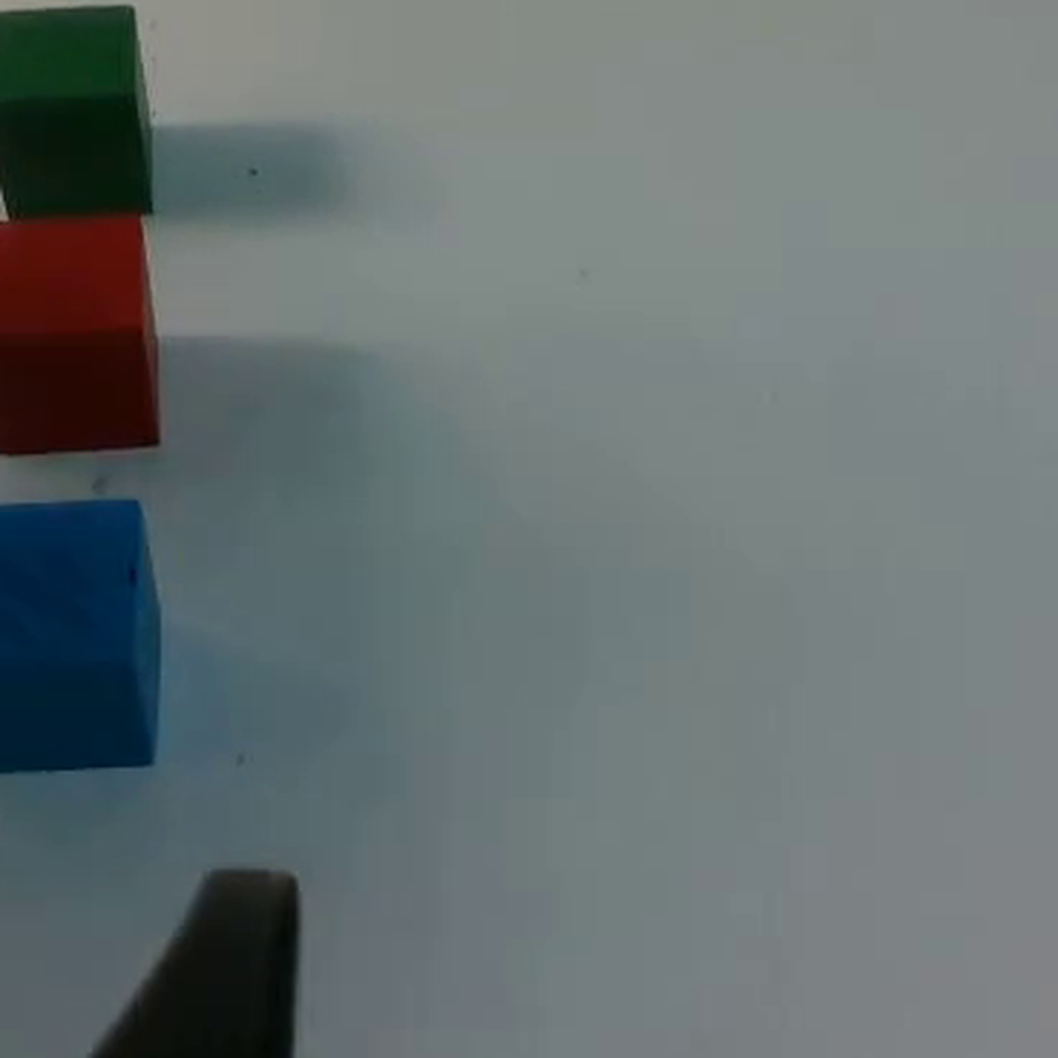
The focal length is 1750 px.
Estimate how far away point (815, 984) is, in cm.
41.0
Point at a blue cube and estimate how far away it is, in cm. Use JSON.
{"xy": [44, 642], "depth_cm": 41.6}
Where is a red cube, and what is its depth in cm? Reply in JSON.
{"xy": [58, 311], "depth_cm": 49.6}
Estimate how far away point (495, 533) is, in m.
0.504
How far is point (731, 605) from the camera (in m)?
0.485
